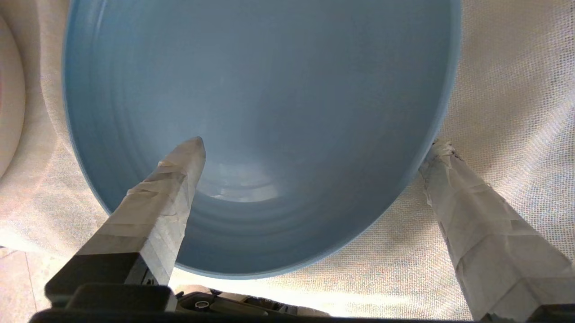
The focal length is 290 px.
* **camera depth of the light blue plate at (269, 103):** 14.5 centimetres
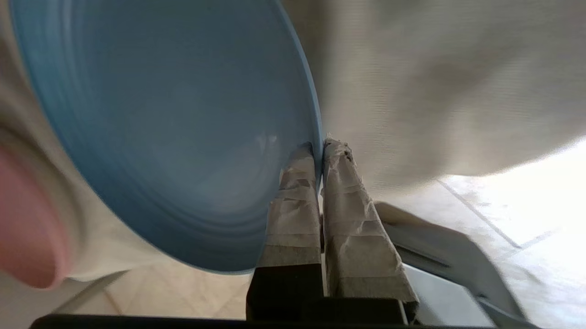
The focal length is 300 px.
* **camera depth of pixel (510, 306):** 45.9 centimetres
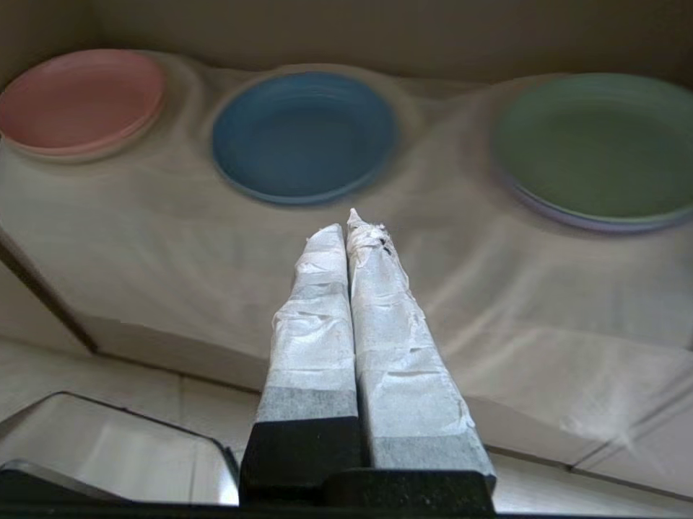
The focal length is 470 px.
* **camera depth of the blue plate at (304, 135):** 52.1 centimetres
